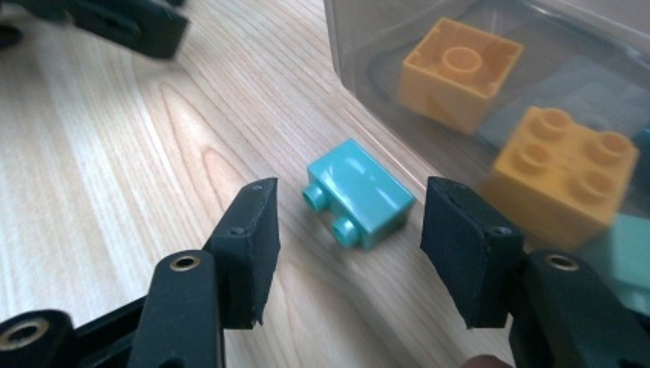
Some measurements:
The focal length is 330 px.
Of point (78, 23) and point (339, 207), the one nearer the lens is point (339, 207).
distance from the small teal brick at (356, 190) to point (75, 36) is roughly 18.6 cm
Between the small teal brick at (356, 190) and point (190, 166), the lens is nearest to the small teal brick at (356, 190).
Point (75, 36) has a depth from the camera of 18.2 cm.
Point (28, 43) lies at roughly 18.0 cm from the camera.
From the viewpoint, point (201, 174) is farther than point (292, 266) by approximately 2.1 cm.
